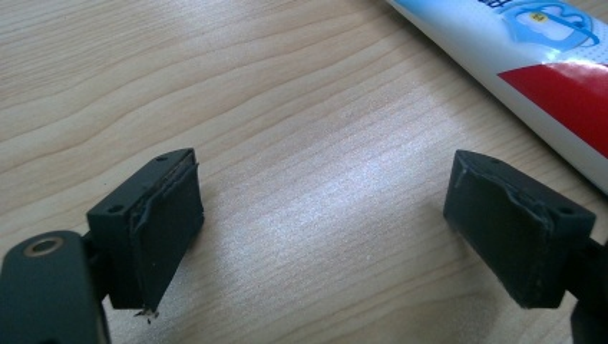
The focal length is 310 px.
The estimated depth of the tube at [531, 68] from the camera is 103 mm.
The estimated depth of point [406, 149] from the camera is 115 mm.
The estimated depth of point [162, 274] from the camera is 72 mm.
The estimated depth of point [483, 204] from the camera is 78 mm.
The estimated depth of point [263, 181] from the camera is 109 mm.
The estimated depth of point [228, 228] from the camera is 102 mm.
